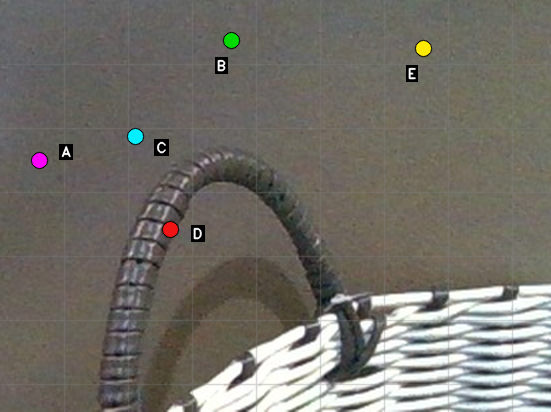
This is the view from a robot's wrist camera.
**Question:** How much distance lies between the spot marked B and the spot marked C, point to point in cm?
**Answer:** Close to 5.3 cm.

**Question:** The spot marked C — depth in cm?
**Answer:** It's about 32.8 cm away.

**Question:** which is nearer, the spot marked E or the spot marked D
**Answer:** The spot marked D is in front.

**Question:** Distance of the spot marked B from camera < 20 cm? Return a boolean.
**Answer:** False

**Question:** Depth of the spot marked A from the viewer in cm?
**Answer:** Somewhere near 32.7 cm.

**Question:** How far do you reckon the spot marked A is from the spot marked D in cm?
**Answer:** Just about 11.3 cm.

